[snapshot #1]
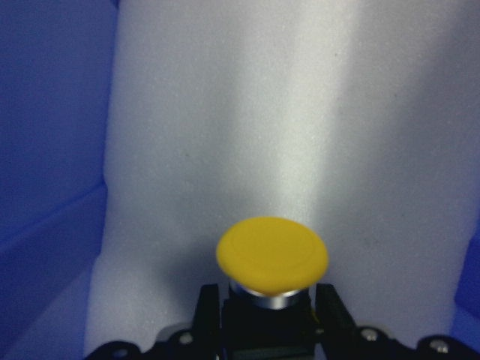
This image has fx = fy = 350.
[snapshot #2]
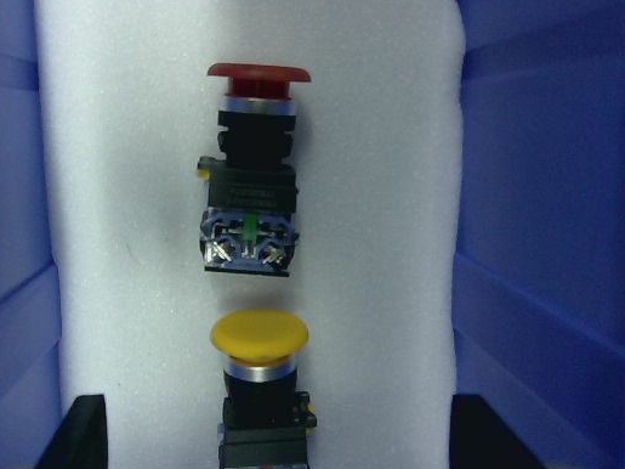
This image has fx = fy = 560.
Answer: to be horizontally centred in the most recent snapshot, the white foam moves right.
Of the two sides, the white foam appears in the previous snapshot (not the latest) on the right.
